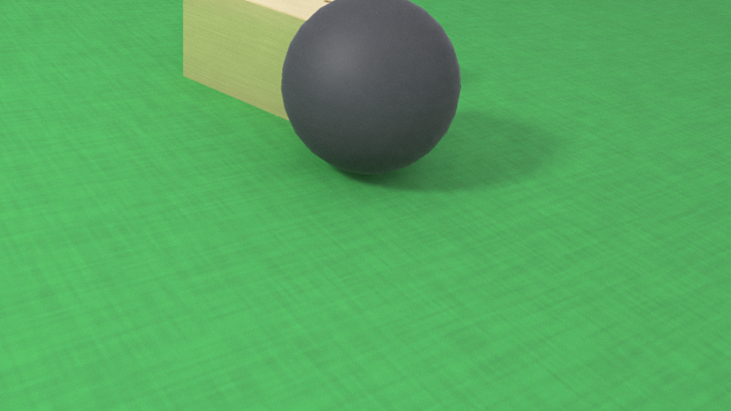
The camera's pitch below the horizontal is 29 deg.
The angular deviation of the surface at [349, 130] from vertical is 12 deg.
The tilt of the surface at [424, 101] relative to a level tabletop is 77 deg.
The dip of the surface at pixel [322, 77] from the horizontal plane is 76 deg.
